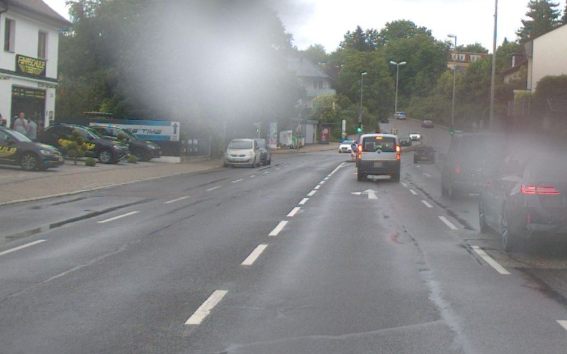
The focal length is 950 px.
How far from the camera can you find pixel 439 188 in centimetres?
3201

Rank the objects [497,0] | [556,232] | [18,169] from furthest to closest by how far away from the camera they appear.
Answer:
[497,0] > [18,169] > [556,232]

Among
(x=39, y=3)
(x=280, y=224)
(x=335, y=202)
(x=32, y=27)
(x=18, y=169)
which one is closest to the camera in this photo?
(x=280, y=224)

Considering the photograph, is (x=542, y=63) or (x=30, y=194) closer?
(x=30, y=194)

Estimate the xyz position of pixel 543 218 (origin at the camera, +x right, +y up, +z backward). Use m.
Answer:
(3.45, -0.54, -12.39)

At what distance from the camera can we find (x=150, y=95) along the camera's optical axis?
55.1 meters

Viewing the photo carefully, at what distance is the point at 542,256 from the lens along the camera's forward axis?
12.6m

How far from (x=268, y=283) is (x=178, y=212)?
1001 cm

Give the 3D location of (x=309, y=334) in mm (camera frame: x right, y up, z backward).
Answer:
(214, -1216, -7780)

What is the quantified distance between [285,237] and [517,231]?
4127mm

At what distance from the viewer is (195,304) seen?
29.9 feet

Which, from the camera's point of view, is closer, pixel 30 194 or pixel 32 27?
pixel 30 194

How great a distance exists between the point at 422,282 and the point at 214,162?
4717 cm

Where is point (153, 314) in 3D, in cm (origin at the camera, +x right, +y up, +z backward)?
(-113, -115, -855)

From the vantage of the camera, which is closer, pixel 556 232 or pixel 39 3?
pixel 556 232

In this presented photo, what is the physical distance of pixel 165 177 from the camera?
39024 millimetres

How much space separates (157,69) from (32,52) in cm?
1041

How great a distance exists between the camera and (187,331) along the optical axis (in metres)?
7.78

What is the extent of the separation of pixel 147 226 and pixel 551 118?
42.5m

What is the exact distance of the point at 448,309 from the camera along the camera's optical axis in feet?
28.2

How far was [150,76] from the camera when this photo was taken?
55.6 m

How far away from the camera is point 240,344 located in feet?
23.9

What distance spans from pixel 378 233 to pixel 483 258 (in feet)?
11.4
